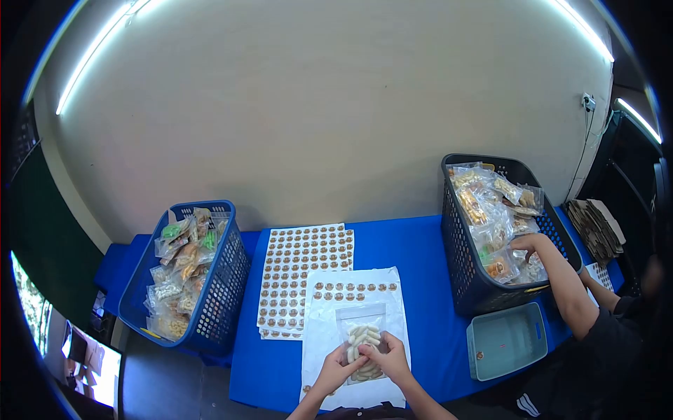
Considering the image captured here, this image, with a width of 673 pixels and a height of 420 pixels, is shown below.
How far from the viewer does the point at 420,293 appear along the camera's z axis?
70.5 cm

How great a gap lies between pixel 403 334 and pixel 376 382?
191 mm

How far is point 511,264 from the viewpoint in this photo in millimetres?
462

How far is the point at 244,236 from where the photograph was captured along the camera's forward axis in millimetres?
1043

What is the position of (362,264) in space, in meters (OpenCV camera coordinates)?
(0.087, 0.203, 0.835)

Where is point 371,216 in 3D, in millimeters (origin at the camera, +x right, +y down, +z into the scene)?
(132, 12, 914)

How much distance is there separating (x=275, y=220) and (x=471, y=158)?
894 mm

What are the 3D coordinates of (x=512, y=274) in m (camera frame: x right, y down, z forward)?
(0.495, 0.177, 0.449)

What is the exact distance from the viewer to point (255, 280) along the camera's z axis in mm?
795

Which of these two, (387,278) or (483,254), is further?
(387,278)

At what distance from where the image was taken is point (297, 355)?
0.585 m

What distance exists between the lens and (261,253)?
0.906 metres

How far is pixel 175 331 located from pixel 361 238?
839 mm

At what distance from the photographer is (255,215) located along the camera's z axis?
0.964 metres

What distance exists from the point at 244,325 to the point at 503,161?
4.000ft

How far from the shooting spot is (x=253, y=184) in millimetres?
854

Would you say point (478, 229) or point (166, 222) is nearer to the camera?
point (478, 229)

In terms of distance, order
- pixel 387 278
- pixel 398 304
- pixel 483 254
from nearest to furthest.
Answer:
pixel 483 254
pixel 398 304
pixel 387 278

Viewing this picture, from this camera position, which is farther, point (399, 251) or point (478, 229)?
point (399, 251)

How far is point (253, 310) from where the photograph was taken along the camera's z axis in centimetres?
69.7

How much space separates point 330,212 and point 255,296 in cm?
46.1

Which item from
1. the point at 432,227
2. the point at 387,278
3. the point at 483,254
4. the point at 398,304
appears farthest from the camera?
the point at 432,227

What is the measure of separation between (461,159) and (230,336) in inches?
43.20
